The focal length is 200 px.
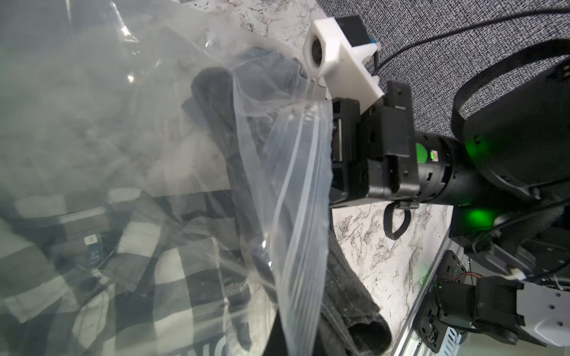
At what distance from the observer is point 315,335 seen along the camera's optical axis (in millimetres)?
64

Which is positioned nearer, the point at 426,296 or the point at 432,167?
the point at 432,167

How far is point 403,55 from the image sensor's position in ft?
1.644

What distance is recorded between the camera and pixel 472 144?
119 millimetres

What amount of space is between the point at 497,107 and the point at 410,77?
0.501 meters

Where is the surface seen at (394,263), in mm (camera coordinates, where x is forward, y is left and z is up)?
(411, -212, -159)

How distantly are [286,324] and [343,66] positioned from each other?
0.162 metres

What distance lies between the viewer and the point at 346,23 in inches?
6.18

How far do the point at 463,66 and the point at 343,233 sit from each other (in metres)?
0.439

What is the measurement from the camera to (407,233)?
1.449 feet

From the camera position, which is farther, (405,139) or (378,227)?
(378,227)

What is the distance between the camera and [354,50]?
6.00 inches

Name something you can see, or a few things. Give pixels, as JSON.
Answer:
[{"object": "checked garment", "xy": [155, 261]}]

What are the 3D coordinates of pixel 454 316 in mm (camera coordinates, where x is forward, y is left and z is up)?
(371, -303, -236)

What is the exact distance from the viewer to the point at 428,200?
148 mm

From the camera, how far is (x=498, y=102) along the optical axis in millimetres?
112

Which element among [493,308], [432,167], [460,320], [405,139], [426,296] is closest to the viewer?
[405,139]
